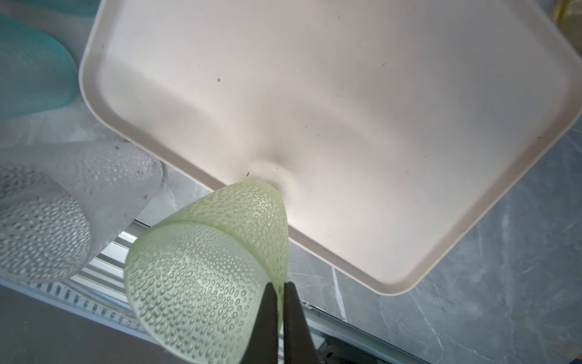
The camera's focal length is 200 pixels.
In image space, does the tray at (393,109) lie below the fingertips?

No.

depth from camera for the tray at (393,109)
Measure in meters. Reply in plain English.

The tray at (393,109) has a depth from the camera of 0.189 m.

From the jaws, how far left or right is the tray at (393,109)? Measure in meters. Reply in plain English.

The lateral shift required before the jaws line up with the tray at (393,109) is 0.103 m to the right.

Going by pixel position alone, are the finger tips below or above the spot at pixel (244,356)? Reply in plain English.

The finger tips appear above the spot at pixel (244,356) in the picture.

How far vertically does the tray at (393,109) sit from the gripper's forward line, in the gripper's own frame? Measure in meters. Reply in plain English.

The gripper's vertical error to the tray at (393,109), expressed in its own frame, is 0.054 m up.

